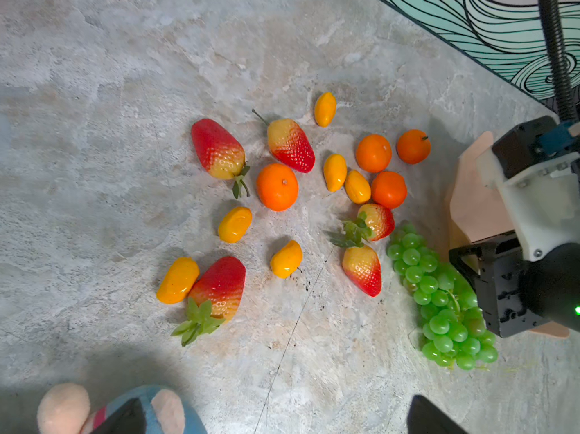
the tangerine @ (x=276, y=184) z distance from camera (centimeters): 26.1
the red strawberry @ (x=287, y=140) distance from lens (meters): 0.276
